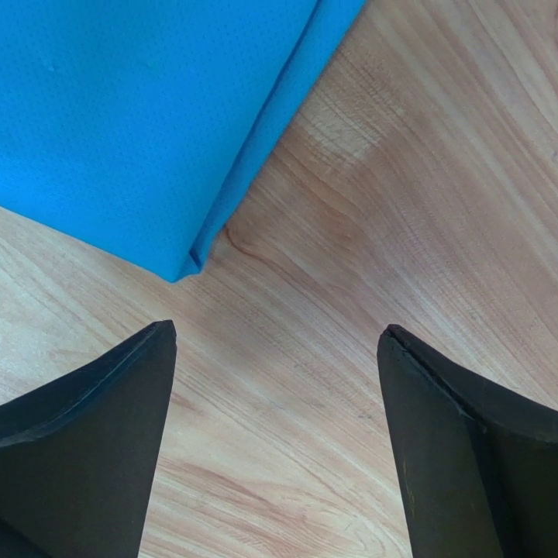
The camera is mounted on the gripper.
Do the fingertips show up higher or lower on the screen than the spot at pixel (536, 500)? Higher
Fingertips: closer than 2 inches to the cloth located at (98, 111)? No
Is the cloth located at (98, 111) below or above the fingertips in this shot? Above
